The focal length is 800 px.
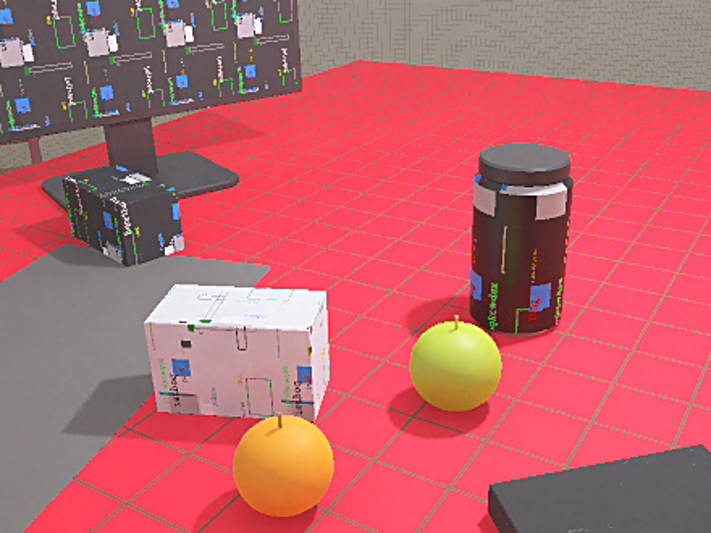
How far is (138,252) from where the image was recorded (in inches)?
32.05

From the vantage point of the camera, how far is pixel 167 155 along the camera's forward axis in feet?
3.729

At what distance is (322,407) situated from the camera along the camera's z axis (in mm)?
580

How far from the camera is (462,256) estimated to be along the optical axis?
818mm

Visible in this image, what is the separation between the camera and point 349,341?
0.666 meters

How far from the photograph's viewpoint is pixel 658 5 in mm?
2587
